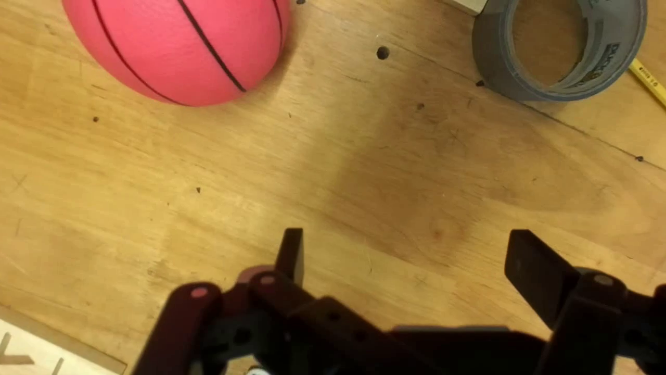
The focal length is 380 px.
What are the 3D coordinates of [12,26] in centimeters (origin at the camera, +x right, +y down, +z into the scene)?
(-22.6, -11.5, 26.8)

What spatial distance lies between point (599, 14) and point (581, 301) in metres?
0.249

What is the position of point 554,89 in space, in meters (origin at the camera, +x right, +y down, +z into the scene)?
(0.138, -0.063, 0.240)

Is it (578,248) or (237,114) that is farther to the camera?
(578,248)

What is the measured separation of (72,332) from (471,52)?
1.293 feet

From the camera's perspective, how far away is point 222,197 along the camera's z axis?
0.300 m

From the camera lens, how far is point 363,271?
31.6 cm

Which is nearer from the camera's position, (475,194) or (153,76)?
(153,76)

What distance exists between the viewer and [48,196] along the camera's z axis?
299 millimetres

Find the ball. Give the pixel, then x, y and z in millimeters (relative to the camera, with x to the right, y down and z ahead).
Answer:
(181, 47), at (-77, -72, 191)

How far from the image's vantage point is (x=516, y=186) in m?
0.300

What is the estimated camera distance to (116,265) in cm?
31.3

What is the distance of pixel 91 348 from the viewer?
322 mm

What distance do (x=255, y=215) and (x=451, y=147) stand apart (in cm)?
16.2

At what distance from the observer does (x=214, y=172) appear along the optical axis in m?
0.295

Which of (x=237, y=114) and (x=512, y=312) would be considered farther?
(x=512, y=312)

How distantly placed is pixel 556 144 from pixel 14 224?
1.410 feet

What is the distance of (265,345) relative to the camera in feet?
0.380
